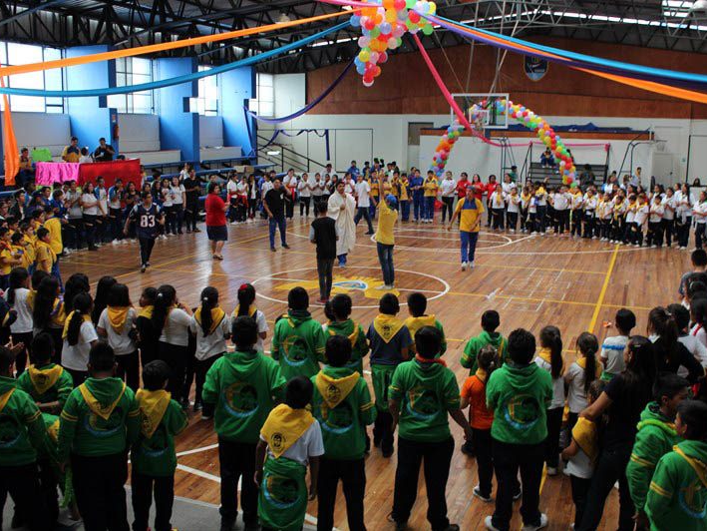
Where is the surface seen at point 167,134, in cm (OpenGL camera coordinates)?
(-699, 492, -2743)

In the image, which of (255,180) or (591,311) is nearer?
(591,311)

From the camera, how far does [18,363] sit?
7.53 m

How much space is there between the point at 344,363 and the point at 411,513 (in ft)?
4.80

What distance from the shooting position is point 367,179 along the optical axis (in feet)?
74.2

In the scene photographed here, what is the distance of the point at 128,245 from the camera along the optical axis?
59.0 feet

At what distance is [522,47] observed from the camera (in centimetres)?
877

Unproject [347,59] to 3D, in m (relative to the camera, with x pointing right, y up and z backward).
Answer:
(-0.26, 9.19, -32.46)

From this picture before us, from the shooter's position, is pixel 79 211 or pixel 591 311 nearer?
pixel 591 311

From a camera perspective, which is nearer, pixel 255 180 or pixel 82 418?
pixel 82 418

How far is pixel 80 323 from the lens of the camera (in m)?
5.99

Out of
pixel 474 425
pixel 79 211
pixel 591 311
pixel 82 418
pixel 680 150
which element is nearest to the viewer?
pixel 82 418

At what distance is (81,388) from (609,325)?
3926 millimetres

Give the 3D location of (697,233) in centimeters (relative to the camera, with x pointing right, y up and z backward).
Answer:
(804, 76, -1683)

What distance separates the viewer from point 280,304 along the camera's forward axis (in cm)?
1162

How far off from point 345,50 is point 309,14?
5.41 metres

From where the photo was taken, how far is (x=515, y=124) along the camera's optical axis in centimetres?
2753

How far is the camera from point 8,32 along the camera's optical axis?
20.8 m

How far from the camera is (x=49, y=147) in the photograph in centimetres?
2260

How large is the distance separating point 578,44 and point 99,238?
66.0 feet

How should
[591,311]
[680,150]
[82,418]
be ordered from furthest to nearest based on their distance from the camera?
[680,150] > [591,311] > [82,418]

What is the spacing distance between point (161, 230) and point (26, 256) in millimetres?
8326

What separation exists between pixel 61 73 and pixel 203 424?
1930 cm
